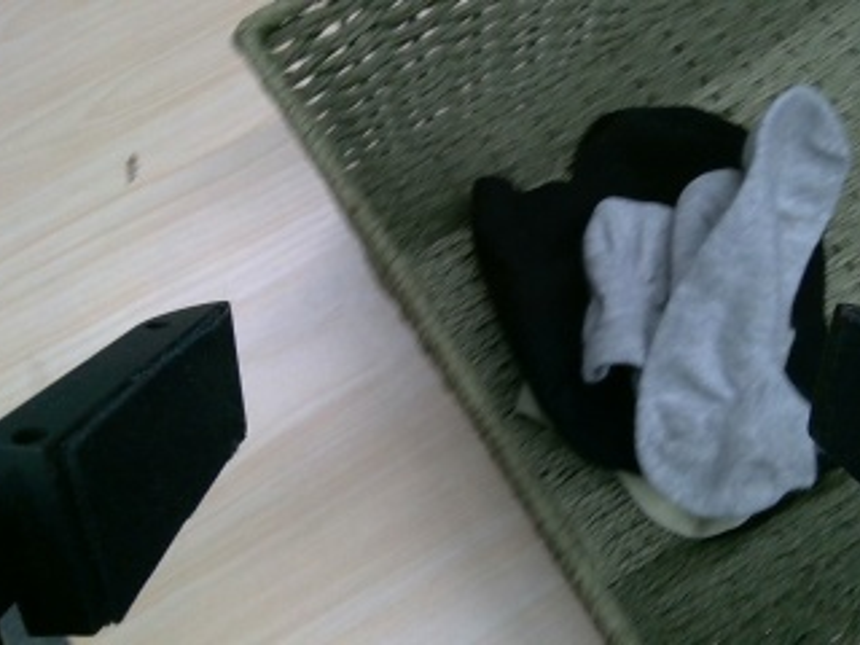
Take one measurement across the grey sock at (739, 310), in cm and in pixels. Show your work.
Real span ~ 14.6 cm
Opposite edges: (718, 517), (759, 127)
Span in the image = sqrt((759 - 718)**2 + (517 - 127)**2) = 392 px
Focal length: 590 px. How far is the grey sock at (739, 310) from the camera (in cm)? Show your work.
Distance = focal length * real span / span in the image = 590 * 14.6 / 392 = 22.0 cm
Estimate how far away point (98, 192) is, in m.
0.291
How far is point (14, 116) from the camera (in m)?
0.301
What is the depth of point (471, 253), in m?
0.275
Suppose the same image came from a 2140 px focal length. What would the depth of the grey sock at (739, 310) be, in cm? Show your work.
Distance = focal length * real span / span in the image = 2140 * 14.6 / 392 = 79.7 cm
